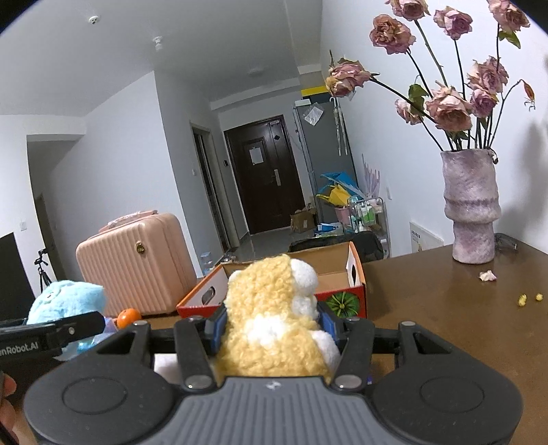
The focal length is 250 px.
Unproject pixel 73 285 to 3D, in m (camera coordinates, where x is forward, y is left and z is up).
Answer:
(0.166, 0.171, -0.033)

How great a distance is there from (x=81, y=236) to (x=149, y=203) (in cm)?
147.0

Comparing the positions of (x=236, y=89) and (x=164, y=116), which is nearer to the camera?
(x=164, y=116)

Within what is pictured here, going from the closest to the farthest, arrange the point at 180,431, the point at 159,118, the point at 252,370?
1. the point at 180,431
2. the point at 252,370
3. the point at 159,118

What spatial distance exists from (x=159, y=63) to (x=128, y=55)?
48.0 cm

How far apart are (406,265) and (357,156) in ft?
7.53

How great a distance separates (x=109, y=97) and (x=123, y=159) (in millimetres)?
975

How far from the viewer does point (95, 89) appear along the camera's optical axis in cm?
204.0

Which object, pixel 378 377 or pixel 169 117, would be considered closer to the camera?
pixel 378 377

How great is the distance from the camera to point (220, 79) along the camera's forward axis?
10.655ft

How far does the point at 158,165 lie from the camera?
2598 mm

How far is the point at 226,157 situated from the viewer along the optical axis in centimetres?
450.6

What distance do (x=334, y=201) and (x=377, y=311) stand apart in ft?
7.60

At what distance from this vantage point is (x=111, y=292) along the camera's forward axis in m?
0.56

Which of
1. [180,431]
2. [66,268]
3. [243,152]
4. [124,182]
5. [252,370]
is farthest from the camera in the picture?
[243,152]

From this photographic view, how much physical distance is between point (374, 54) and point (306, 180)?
11.769 ft

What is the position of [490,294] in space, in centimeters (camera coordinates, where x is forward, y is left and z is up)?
(31.3, -36.9, -8.1)

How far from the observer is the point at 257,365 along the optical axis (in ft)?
0.28

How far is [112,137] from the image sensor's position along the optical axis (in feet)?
8.32

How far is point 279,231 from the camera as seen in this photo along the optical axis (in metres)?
4.69

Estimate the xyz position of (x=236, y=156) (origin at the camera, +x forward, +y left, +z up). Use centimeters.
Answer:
(465.2, 73.6, 173.7)

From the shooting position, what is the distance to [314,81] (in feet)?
10.13

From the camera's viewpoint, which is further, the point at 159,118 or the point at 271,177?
the point at 271,177
